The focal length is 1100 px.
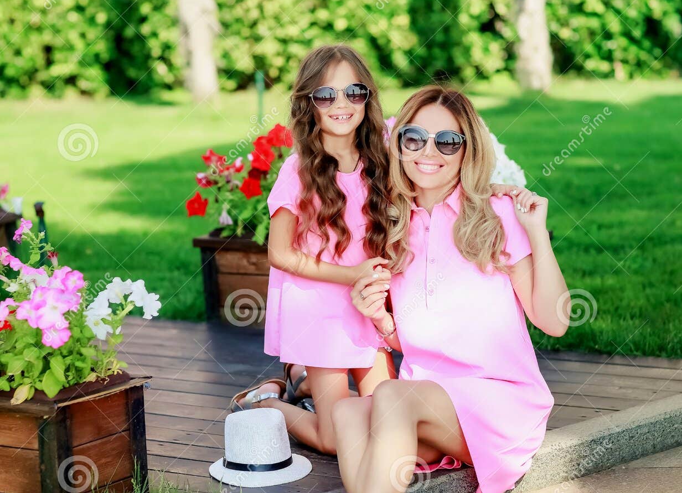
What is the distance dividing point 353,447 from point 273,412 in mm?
494

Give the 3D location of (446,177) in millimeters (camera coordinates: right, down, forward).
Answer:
(326, -212, 3395)

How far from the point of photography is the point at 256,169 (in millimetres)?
5180

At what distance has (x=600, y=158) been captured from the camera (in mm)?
9006

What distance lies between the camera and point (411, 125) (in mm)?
3367

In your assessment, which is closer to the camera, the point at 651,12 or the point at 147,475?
the point at 147,475

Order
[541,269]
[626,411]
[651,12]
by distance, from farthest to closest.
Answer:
[651,12], [626,411], [541,269]

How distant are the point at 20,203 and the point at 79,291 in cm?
320

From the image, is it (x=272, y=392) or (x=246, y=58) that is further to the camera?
(x=246, y=58)

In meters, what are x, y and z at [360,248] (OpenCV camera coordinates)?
(0.07, 0.01, 3.79)

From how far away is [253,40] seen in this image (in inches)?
530

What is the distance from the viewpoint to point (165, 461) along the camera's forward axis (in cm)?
368

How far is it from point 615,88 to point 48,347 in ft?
33.6

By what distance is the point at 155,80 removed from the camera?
1416 cm

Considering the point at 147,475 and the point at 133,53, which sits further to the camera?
the point at 133,53

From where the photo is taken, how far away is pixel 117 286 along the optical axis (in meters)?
3.24

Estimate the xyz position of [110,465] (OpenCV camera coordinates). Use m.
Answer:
(-0.67, 0.63, 3.17)

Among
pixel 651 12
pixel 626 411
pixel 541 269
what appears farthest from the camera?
pixel 651 12

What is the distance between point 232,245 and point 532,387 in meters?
2.34

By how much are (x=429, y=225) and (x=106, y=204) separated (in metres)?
5.59

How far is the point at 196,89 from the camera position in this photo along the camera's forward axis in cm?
1277

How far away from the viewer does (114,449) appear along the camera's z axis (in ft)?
10.4

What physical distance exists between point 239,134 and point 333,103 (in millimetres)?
7313
